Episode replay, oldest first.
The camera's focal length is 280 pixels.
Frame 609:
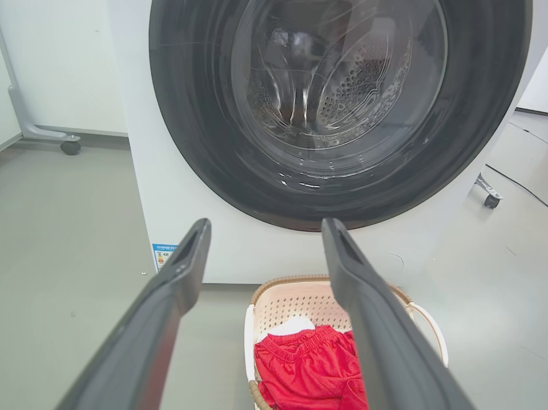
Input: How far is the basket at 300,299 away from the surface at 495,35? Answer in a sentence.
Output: The 3D distance between the basket at 300,299 and the surface at 495,35 comes to 19.2 inches.
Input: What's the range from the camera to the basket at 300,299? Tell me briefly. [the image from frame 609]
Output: The basket at 300,299 sits 20.5 inches from the camera.
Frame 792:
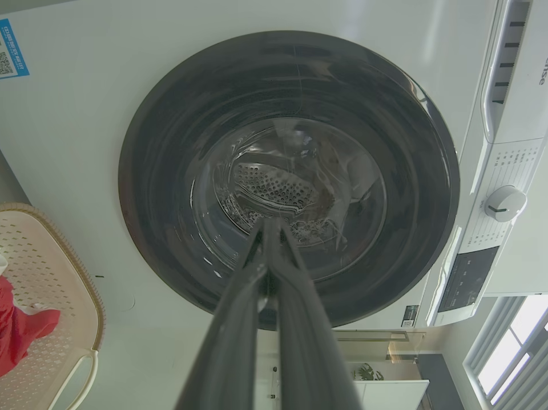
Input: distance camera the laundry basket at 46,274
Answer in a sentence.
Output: The z-distance from the camera to the laundry basket at 46,274 is 16.3 inches.
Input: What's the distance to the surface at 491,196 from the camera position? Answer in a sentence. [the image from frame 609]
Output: From where the picture was taken, the surface at 491,196 is about 47.1 inches away.
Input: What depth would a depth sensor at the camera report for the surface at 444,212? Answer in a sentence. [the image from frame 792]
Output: Seen from the camera, the surface at 444,212 lies at a depth of 15.1 inches.
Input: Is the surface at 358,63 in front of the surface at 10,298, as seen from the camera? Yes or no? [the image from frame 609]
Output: yes
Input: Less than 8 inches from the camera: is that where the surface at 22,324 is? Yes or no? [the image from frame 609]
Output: no
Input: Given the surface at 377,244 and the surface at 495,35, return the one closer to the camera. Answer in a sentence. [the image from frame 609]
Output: Comparing the surface at 377,244 and the surface at 495,35, the smaller distance from the camera belongs to the surface at 495,35.
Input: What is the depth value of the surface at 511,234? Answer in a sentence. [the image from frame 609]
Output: The camera is separated from the surface at 511,234 by 44.3 inches.
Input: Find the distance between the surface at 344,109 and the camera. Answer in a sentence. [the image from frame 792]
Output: As far as I can tell, the surface at 344,109 is 14.0 inches from the camera.
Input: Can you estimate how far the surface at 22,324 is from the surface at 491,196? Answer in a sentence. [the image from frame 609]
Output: The 3D distance between the surface at 491,196 and the surface at 22,324 comes to 63.1 inches.
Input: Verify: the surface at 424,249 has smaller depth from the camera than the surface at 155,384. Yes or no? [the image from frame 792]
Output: yes
